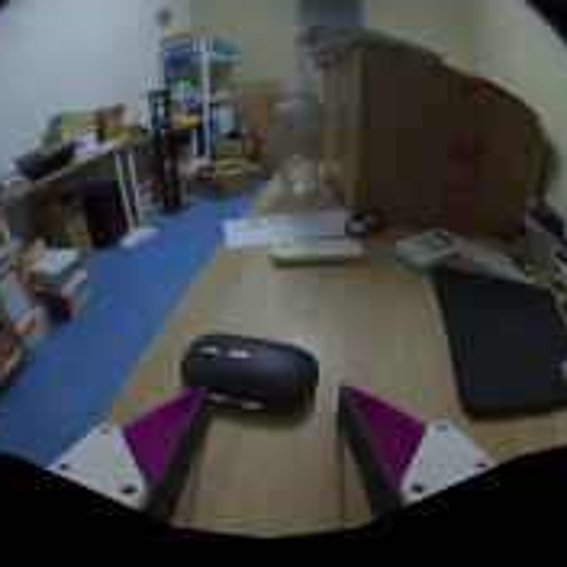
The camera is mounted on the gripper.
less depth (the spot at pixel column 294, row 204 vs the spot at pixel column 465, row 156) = The spot at pixel column 465, row 156
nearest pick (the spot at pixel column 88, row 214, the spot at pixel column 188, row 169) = The spot at pixel column 88, row 214
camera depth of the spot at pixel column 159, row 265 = 1.65 meters
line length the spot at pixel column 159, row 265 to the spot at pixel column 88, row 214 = 0.80 meters
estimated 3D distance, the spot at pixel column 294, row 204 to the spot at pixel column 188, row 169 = 2.50 meters
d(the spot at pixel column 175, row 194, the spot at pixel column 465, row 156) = 2.43 meters
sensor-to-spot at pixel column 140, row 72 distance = 2.08 meters
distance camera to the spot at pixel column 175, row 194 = 2.35 meters
